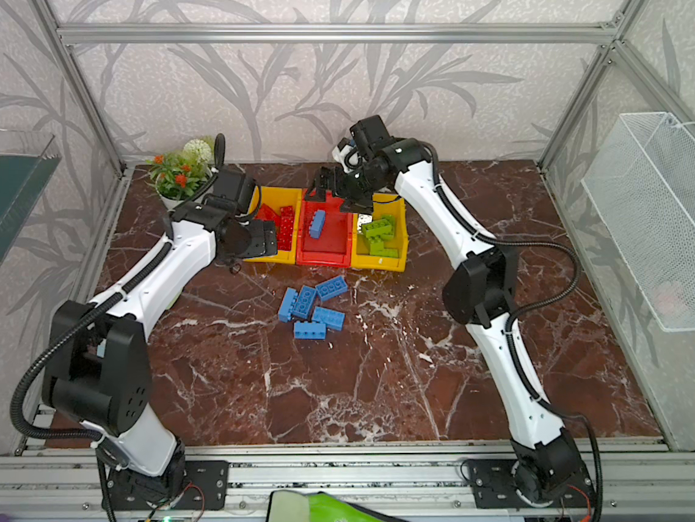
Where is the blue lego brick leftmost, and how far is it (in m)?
(290, 294), 0.951 m
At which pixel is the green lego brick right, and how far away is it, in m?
(377, 249), 1.028 m
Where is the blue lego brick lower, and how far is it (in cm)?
(309, 330), 90.6 cm
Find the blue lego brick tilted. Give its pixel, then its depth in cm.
(301, 306), 94.4 cm
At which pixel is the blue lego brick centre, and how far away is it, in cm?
(334, 319), 93.2 cm
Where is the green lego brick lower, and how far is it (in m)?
(379, 231), 1.043 m
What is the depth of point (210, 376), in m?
0.873
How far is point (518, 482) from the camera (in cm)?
73.3
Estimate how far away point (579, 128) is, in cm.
113.6
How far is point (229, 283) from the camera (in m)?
1.001
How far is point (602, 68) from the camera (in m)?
1.010
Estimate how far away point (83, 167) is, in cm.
110.9
